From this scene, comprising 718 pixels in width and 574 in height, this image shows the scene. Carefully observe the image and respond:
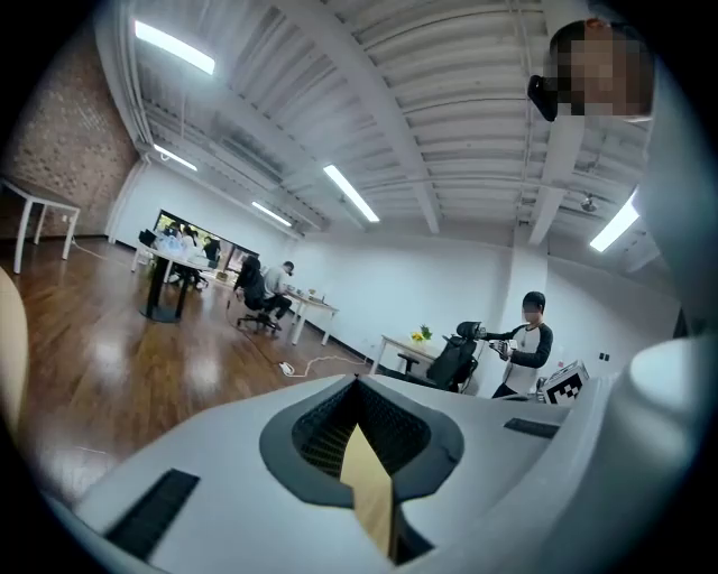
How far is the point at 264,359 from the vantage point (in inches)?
68.62

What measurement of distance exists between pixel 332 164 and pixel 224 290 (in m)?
4.060

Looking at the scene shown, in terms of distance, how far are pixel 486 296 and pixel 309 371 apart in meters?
2.661

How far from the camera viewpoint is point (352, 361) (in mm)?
2823

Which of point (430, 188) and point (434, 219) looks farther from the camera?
point (434, 219)

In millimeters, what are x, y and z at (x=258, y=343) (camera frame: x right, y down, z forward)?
(-1351, 789, 2062)

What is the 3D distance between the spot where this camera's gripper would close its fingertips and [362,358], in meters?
3.302

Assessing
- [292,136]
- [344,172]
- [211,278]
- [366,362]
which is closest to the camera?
[292,136]

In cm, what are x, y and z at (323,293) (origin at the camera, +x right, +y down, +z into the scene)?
(-85.1, 18.2, 416.8)

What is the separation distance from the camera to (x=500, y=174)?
4.655ft

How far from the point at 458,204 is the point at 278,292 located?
10.222ft

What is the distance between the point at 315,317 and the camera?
4124 mm

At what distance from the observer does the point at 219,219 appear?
3959mm

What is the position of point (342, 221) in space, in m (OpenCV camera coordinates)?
(-0.411, -1.752, 4.433)

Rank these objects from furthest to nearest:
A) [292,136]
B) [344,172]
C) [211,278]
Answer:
[211,278] > [344,172] > [292,136]

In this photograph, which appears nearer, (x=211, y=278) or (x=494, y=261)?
(x=494, y=261)

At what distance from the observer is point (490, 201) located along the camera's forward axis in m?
1.871

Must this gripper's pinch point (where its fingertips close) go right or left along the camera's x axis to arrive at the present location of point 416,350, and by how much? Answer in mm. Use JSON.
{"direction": "right", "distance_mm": 611}

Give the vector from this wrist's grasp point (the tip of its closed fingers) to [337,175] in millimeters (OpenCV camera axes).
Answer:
(-259, -1394, 1732)

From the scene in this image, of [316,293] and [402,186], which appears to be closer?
[402,186]

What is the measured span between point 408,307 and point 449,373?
166.8cm

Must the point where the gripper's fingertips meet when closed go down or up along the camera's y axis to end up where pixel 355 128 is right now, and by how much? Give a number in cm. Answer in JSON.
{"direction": "up", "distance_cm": 198.6}

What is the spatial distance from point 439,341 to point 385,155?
9.208ft

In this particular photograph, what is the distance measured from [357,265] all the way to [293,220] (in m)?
3.042

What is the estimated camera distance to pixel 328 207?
13.204 feet

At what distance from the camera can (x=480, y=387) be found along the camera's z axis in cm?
188.7

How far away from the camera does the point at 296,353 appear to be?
227.2 centimetres
